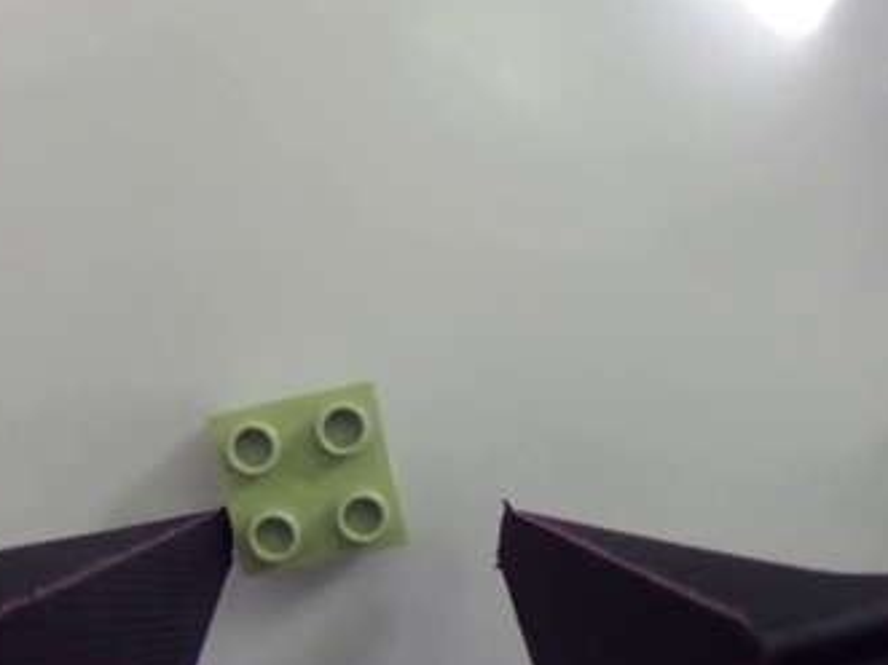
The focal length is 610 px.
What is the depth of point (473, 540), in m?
0.129
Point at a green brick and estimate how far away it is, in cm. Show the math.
Pixel: (309, 475)
Edge pixels: (224, 496), (390, 460)
Size in pixels = √((390 - 224)² + (496 - 460)²) = 170 px
True size ≈ 3.2 cm
Depth = focal length · true size / size in pixels = 610 · 3.2 / 170 = 11.5 cm
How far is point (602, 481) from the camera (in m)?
0.132
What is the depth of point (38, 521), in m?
0.121
